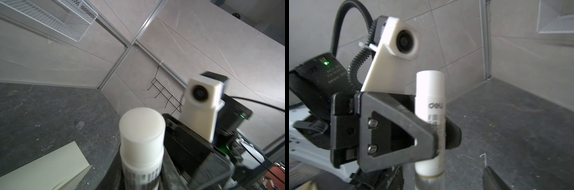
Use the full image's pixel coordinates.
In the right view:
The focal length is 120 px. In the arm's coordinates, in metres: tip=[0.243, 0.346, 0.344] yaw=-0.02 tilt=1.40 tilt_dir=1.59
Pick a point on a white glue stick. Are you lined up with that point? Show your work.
White glue stick: at (430, 107)
Going straight down, the gripper lands at: (442, 171)
Gap right in the picture ~ 0.002 m
Gap up in the picture ~ 0.024 m
Picture right, in the arm's axes = (cos(yaw), sin(yaw)) = (cos(-0.02), sin(-0.02)) = (1.000, -0.020)
Picture up, in the arm's axes = (-sin(yaw), cos(yaw)) = (0.020, 1.000)
Move = gap right * picture right + gap up * picture up = 0.002 * (1.000, -0.020) + 0.024 * (0.020, 1.000) = (0.002, 0.024) m
Target = tip + move = (0.243, 0.346) + (0.002, 0.024) = (0.245, 0.370) m
Distance to move = sqrt(0.002**2 + 0.024**2) = 0.024 m
Lined up (within 0.02 m)? 0.024 >= 0.02, so no
